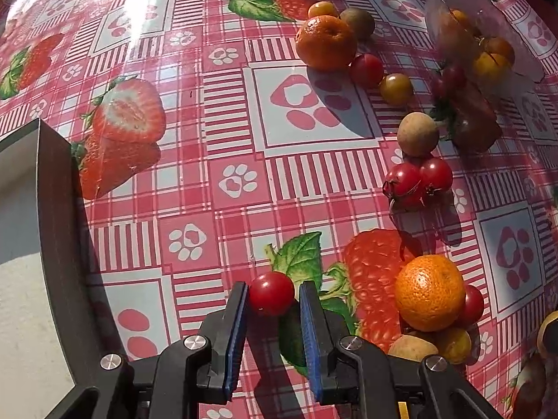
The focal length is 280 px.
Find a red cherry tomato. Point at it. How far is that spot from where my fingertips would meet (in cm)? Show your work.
Where the fingertips would meet: at (274, 290), depth ≈ 13.1 cm
Red cherry tomato: at (271, 291), depth ≈ 11.2 cm
Ahead = object depth - fingertip depth = 11.2 - 13.1 = -1.9 cm
Right of the fingertips ≈ -0.1 cm
Down from the fingertips ≈ -0.5 cm
Distance = sqrt(ahead^2 + right^2 + down^2) = sqrt((-1.9)^2 + (-0.1)^2 + (-0.5)^2) = 2.0 cm
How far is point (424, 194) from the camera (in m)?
0.134
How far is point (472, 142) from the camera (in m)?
0.159
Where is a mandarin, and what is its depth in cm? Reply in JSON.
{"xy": [326, 43], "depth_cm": 13.8}
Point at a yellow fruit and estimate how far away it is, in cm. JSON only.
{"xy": [321, 8], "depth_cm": 16.1}
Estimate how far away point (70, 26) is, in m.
0.176
